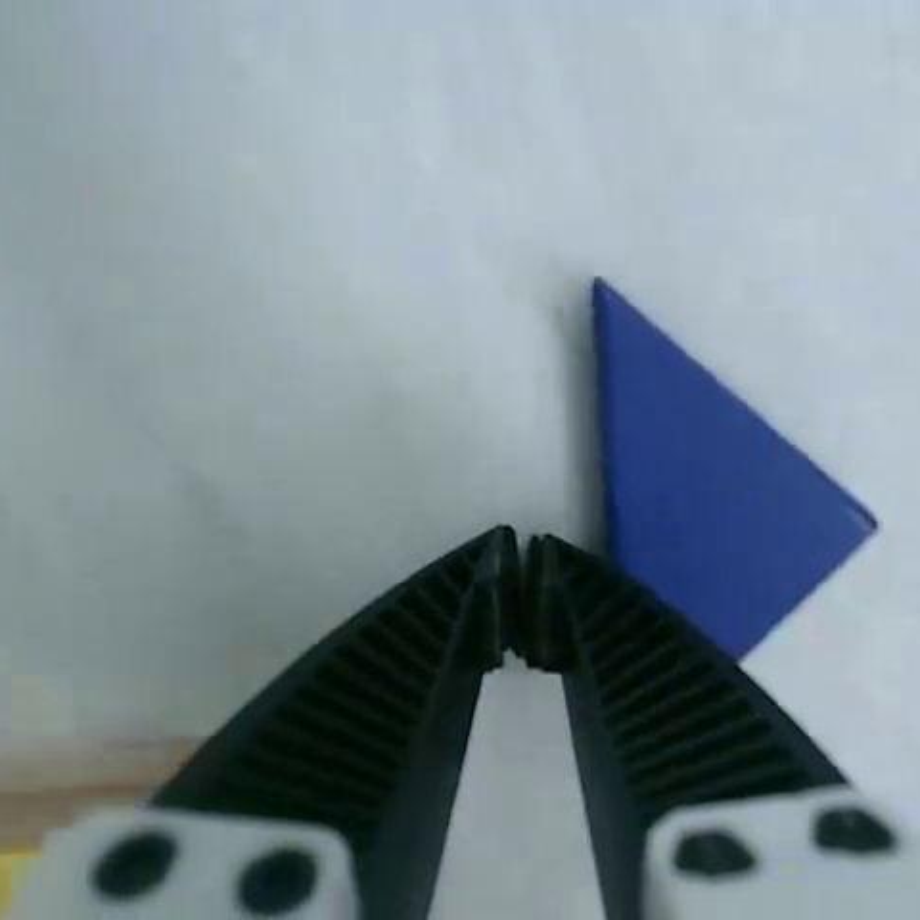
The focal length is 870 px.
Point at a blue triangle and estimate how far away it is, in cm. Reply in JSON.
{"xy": [727, 522], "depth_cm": 12.8}
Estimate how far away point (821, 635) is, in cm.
13.7
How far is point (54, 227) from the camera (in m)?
0.124
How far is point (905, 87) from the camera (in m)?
0.118
